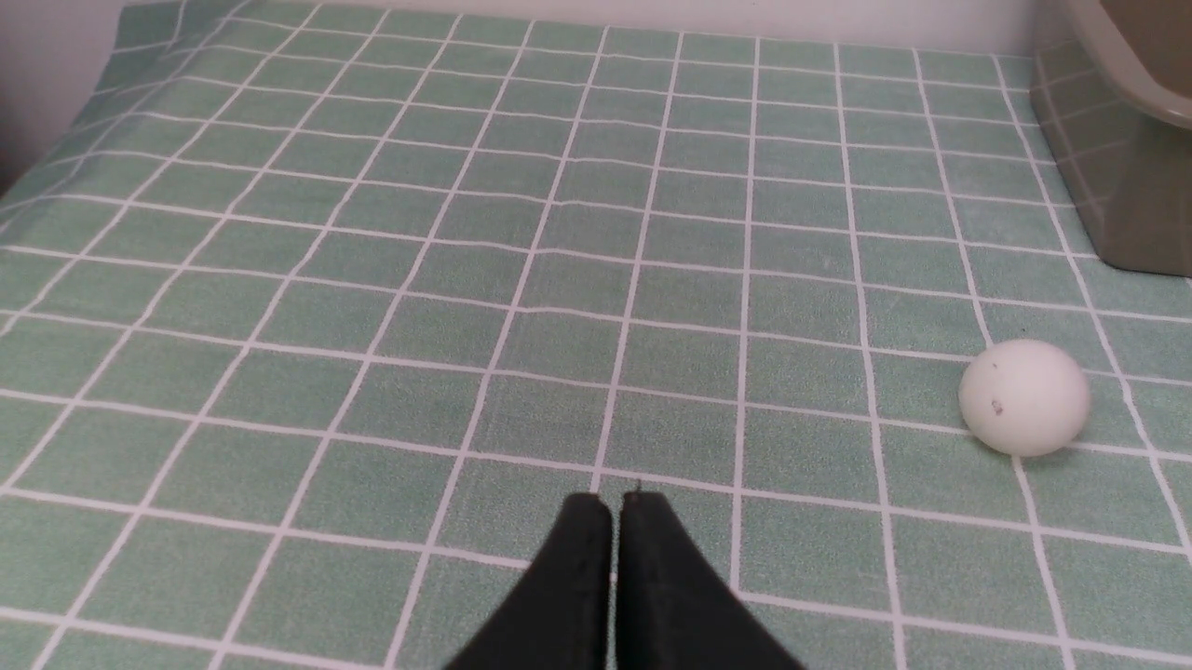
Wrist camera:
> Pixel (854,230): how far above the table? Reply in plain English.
Relative to the table, the height of pixel (854,230) is 0.0 centimetres.
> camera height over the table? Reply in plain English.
The camera is 23.3 centimetres above the table.
